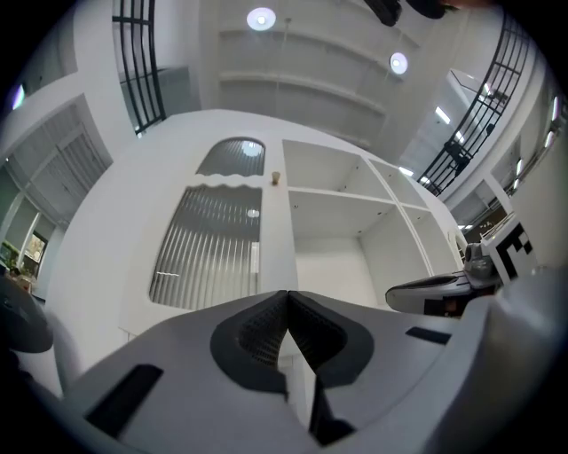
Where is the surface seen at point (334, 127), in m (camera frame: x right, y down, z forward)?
(1.592, -3.279, 3.754)

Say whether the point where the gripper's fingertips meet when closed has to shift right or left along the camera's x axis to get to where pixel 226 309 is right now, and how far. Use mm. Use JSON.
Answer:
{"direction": "left", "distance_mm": 45}

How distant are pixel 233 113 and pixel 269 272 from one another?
2.035 m

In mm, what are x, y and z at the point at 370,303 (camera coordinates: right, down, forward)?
(321, 301, 420)

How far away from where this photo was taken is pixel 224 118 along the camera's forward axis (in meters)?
1.219

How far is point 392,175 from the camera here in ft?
2.072

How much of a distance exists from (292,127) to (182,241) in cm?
153.7

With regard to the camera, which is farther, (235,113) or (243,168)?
(235,113)

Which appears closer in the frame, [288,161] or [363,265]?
[363,265]

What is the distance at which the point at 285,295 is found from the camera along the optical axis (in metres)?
0.100

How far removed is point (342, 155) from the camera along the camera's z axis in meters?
0.560

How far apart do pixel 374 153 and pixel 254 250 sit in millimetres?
5985

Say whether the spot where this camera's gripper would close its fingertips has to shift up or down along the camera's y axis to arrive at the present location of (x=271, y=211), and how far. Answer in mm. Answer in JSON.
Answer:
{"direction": "up", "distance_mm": 80}

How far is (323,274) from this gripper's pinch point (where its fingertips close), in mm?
398

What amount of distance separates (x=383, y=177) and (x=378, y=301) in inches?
25.45

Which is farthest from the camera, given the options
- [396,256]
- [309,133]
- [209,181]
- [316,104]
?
[316,104]

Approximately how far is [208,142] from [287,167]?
0.352 m

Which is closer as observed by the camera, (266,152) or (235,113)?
(266,152)

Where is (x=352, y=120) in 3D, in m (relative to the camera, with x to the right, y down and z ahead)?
(2.180, -3.461, 3.471)

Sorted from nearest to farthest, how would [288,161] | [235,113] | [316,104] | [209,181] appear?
[209,181]
[288,161]
[235,113]
[316,104]

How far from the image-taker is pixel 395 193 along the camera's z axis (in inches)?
24.99

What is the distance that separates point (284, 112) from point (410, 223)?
4547 mm

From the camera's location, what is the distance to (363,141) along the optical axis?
4.056 meters

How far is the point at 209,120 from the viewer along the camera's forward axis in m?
1.168

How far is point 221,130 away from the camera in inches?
39.58

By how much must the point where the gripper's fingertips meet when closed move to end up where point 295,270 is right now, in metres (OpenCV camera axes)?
(0.005, 0.016, 0.091)

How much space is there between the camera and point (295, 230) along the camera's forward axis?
1.582 feet
